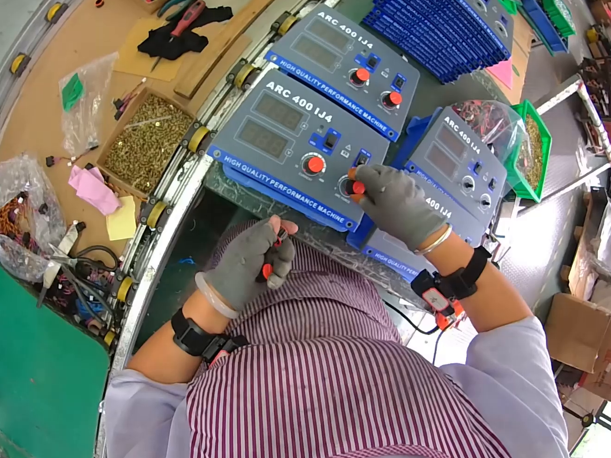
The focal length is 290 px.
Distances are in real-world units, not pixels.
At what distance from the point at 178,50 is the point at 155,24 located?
0.102 metres

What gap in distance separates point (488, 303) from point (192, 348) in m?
0.348

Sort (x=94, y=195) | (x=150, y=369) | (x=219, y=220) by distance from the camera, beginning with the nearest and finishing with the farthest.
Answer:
(x=150, y=369) → (x=94, y=195) → (x=219, y=220)

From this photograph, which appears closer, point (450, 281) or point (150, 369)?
point (150, 369)

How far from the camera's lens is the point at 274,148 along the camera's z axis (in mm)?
363

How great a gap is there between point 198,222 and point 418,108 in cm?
96.7

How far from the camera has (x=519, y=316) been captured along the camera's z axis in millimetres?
256

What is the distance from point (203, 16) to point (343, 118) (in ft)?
1.338

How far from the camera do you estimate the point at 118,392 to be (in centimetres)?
22.1

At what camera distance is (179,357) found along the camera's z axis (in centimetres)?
27.2

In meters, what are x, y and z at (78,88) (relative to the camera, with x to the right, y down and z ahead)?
(-0.456, -0.288, 0.383)

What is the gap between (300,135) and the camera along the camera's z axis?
36.6 cm

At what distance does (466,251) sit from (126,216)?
0.568 m

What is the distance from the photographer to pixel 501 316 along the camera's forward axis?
0.267m

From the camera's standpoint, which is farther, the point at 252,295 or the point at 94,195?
the point at 94,195

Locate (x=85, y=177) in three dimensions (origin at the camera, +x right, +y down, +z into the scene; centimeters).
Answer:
(-41.1, -10.1, 41.0)

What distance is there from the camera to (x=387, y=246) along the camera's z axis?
427mm

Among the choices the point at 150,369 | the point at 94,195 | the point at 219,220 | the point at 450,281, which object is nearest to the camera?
the point at 150,369

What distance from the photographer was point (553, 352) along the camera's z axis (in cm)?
230.2

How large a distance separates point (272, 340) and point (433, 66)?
1.962ft

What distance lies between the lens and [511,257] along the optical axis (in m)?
1.829

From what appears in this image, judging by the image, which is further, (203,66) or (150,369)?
(203,66)

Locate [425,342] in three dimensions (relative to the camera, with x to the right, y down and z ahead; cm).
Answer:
(75.6, 71.6, 159.3)
